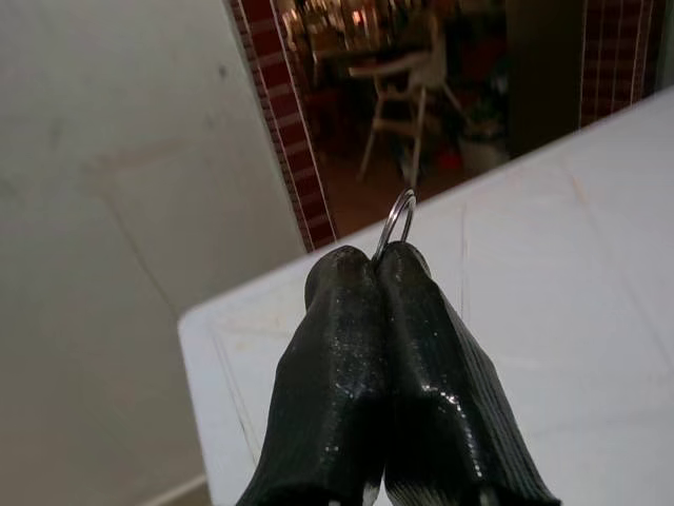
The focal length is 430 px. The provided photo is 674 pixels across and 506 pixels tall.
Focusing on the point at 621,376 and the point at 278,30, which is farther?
the point at 278,30

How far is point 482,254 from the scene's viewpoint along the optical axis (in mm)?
403

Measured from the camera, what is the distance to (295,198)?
2.676ft

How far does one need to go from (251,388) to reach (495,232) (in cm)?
27.9

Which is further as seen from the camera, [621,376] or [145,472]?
[145,472]

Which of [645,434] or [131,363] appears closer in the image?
[645,434]

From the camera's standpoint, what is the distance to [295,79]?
729 mm

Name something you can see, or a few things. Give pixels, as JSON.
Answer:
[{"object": "keys", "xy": [397, 224]}]

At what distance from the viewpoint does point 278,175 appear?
80.6cm

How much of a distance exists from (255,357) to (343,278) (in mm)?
292

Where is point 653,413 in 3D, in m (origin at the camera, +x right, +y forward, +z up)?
(0.166, 0.223, -0.089)

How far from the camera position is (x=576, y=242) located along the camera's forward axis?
382mm

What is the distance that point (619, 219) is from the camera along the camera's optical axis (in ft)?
1.307

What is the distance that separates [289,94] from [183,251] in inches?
13.71

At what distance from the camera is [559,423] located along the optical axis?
231mm

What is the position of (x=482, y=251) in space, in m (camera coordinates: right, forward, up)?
(0.139, 0.406, -0.006)

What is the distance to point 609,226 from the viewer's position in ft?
1.292

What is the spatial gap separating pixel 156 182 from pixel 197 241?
0.422 feet
